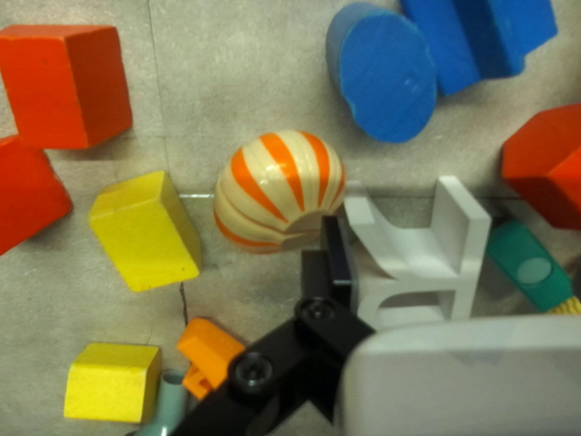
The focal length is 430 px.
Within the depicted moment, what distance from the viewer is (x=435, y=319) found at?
20.2cm

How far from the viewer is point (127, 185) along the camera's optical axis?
7.57 inches

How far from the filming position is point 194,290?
23.4 centimetres

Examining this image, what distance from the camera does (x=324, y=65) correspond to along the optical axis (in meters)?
0.18

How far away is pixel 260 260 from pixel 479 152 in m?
0.12

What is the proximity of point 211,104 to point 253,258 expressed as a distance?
82mm

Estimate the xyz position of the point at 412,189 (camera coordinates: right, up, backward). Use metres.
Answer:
(0.059, 0.014, -0.208)

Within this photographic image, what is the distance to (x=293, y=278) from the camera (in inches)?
9.14

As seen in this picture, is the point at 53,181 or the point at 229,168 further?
the point at 53,181

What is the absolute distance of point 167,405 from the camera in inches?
9.75

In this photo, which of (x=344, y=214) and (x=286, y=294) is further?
(x=286, y=294)

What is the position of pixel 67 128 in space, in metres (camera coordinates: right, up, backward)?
(-0.081, 0.033, -0.156)

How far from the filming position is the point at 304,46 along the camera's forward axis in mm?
175

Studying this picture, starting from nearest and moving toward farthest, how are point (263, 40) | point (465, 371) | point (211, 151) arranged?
point (465, 371) < point (263, 40) < point (211, 151)

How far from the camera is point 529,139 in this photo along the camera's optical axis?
0.606ft

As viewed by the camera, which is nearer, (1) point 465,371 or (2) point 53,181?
(1) point 465,371

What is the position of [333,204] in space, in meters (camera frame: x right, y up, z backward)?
(0.017, 0.005, -0.168)

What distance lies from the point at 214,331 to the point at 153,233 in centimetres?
8.2

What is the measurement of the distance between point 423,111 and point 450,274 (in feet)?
0.24

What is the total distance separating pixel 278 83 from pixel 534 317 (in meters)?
0.13

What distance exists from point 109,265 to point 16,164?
0.221 feet

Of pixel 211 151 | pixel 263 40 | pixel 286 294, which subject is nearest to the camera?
pixel 263 40

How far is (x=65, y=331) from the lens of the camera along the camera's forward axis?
9.67 inches
